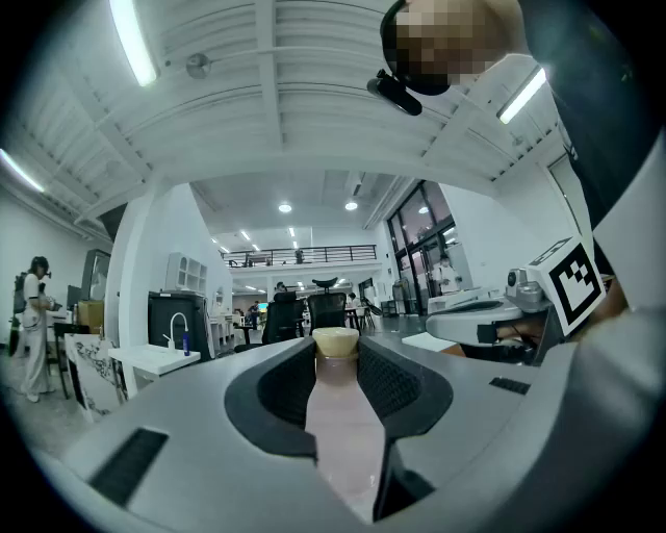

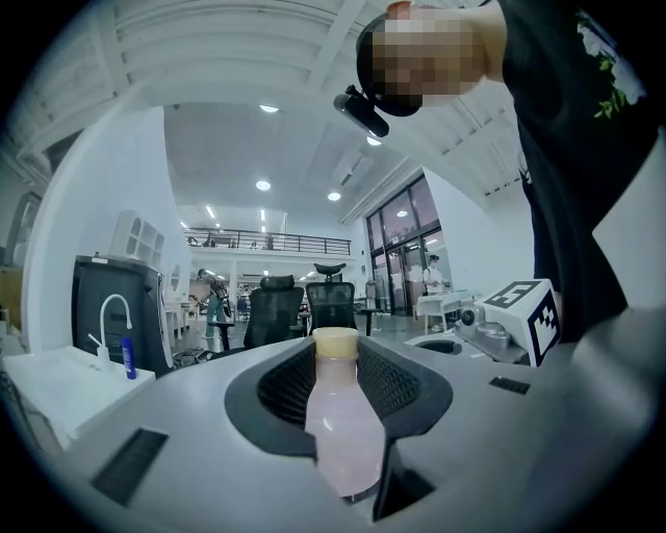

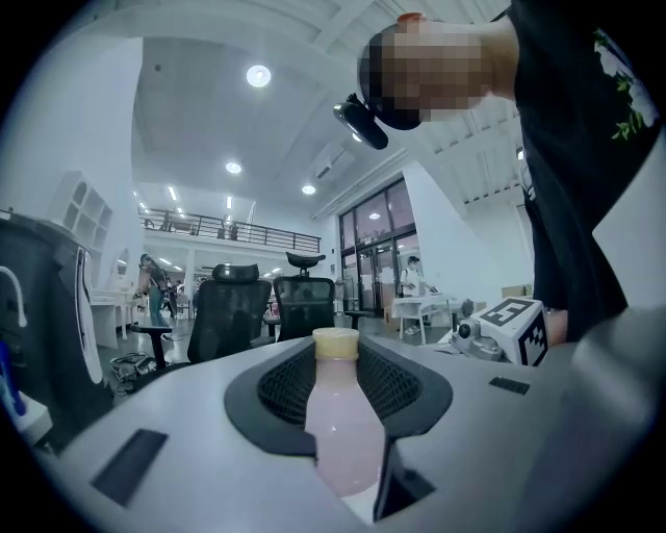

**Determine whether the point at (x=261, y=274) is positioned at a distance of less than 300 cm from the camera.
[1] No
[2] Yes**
1

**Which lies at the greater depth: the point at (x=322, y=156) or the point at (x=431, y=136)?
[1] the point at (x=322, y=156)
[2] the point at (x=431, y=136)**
1

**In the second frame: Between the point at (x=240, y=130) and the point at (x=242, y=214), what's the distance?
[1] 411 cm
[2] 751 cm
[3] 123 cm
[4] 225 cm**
1

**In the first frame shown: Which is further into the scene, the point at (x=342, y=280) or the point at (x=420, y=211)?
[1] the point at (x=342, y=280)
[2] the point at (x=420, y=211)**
1

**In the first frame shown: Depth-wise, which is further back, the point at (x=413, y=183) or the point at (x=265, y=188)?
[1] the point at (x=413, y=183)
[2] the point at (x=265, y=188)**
2

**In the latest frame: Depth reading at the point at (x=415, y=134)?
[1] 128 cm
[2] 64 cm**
1

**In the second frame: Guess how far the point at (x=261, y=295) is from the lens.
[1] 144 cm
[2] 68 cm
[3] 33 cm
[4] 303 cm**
1

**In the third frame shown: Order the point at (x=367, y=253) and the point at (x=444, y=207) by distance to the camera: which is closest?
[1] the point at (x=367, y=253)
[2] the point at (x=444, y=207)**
2

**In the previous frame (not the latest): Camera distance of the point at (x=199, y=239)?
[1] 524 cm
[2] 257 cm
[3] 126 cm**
1

